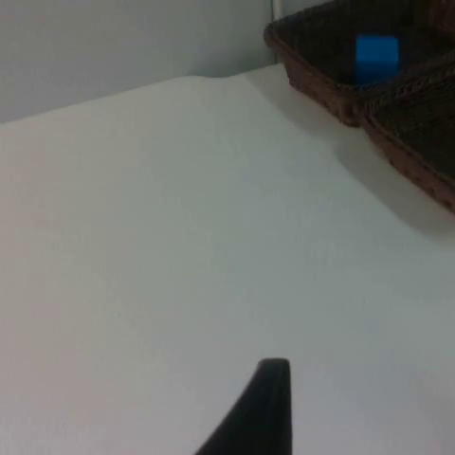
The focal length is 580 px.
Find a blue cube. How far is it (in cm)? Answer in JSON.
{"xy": [377, 52], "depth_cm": 67.2}
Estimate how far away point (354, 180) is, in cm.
62.5
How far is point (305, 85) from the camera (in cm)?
69.3
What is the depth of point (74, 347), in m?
0.49
